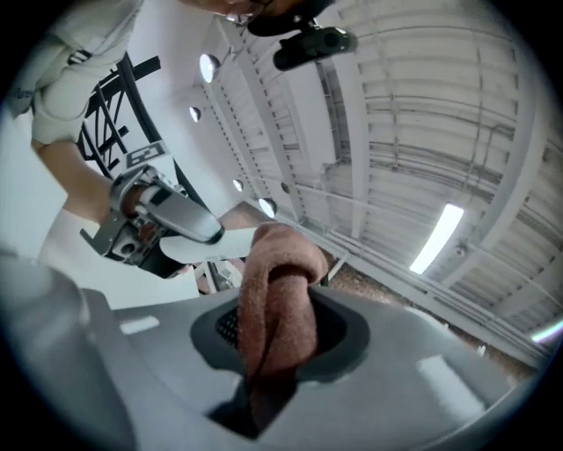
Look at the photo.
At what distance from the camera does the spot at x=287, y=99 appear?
172.7 cm
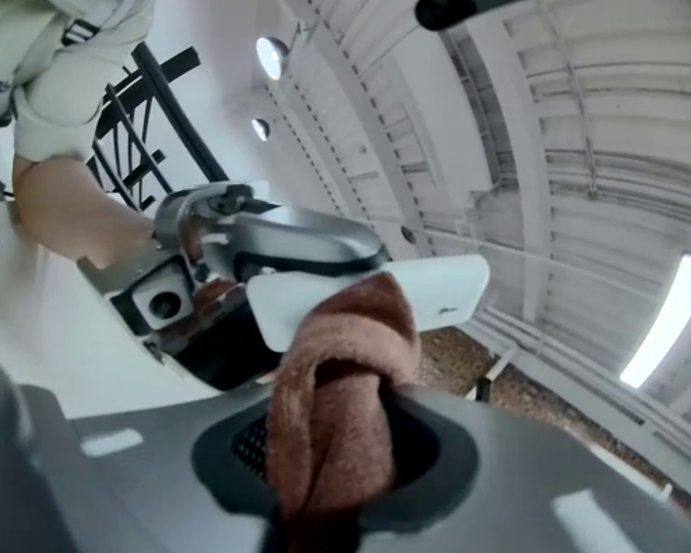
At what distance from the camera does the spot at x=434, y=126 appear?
160.3 cm
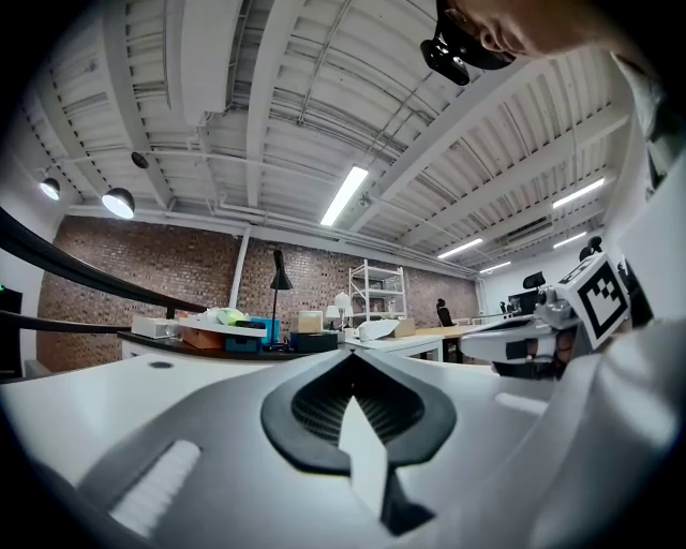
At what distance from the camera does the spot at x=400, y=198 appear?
270.1 cm
